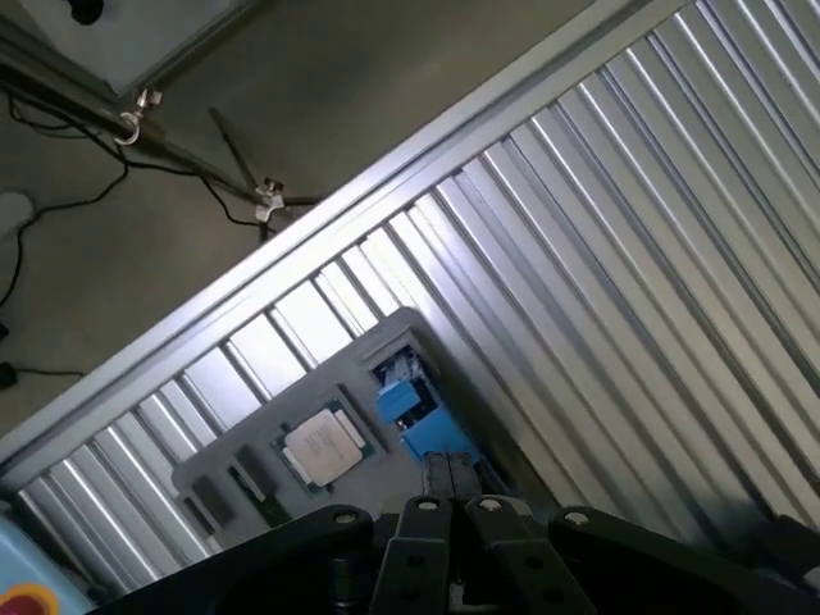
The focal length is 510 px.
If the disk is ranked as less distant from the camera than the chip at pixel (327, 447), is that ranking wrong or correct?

correct

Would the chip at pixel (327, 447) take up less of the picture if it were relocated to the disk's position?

no

